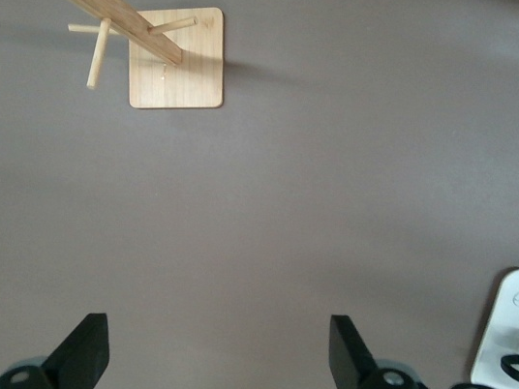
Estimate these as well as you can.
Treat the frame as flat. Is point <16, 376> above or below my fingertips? Below
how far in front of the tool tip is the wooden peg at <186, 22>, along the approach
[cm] 33.1 cm
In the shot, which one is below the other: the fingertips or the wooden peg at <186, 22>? The fingertips
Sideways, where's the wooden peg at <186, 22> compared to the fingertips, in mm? Left by 61 mm
